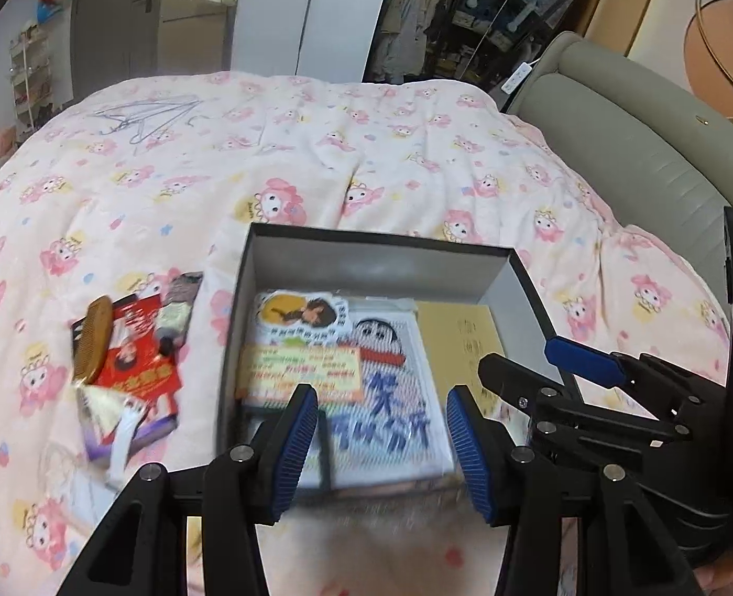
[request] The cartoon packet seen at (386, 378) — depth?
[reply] 28.2 centimetres.
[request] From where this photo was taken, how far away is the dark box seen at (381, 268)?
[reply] 35.5 centimetres.
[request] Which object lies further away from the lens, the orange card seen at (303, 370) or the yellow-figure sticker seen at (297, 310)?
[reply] The yellow-figure sticker.
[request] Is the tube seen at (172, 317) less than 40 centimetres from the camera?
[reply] Yes.
